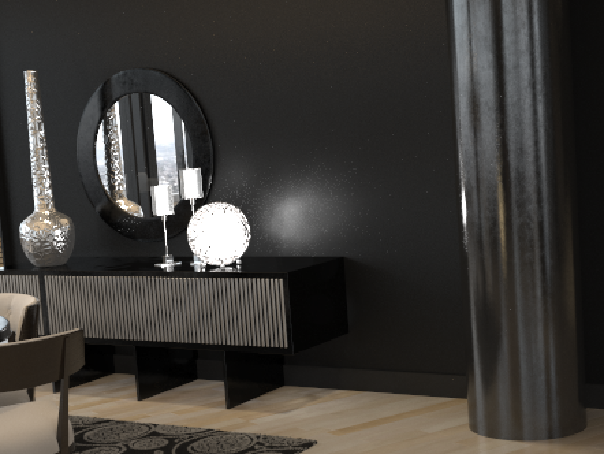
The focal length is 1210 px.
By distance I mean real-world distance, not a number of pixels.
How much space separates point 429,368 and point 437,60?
5.40 feet

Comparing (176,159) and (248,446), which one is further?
(176,159)

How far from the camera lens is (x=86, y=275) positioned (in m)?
7.03

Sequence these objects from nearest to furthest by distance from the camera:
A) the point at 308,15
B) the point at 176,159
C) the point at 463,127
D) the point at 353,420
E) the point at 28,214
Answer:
the point at 463,127, the point at 353,420, the point at 308,15, the point at 176,159, the point at 28,214

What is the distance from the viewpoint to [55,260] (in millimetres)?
7372

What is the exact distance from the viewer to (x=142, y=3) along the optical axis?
7.32 meters

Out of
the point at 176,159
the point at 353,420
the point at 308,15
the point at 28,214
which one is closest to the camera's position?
the point at 353,420

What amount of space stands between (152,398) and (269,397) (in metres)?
0.71

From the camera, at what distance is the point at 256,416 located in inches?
252

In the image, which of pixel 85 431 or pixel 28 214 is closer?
pixel 85 431

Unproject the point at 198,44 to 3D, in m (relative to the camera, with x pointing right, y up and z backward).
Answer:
(-0.61, 1.07, -7.14)

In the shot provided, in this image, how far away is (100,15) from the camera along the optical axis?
7498mm

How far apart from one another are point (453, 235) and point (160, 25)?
7.31 feet

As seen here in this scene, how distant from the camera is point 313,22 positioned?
673cm

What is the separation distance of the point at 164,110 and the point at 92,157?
26.0 inches

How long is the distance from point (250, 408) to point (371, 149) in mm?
1558

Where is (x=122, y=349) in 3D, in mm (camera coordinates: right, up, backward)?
(-1167, -794, -7743)

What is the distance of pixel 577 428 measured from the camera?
5.71 metres

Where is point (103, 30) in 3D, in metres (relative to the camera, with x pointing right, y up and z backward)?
(-1.24, 1.22, -7.50)

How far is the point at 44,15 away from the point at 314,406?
3.15 metres

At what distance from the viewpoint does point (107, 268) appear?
7.05 meters

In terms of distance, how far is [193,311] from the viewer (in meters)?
6.64

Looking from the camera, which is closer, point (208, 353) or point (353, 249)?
point (353, 249)
